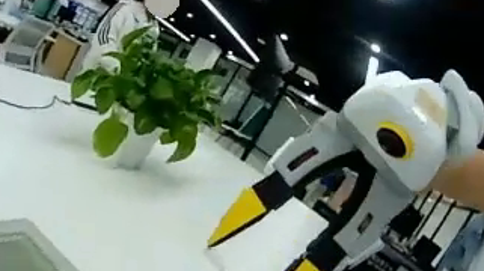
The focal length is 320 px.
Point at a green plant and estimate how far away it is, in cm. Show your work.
Pixel: (165, 95)
Opposite edges: (93, 148), (190, 69)
Apparent size = sqrt((190 - 93)^2 + (148 - 69)^2) = 125 px
Physical size: about 27.8 cm
Distance = focal length * physical size / apparent size = 320 * 27.8 / 125 = 71.2 cm
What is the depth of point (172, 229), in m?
0.60
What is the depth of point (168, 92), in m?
0.66
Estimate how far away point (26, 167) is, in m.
0.48
